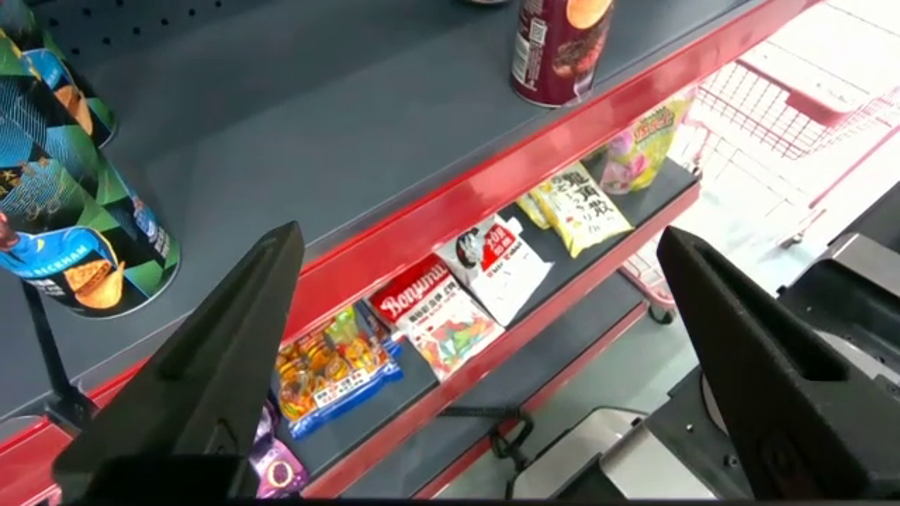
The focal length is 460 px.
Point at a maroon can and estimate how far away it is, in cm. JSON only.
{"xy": [564, 26], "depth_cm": 31.0}
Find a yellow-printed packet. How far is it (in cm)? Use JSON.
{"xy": [585, 218], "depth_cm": 80.3}
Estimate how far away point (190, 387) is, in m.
0.075
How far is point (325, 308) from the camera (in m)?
0.291
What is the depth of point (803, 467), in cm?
7.5
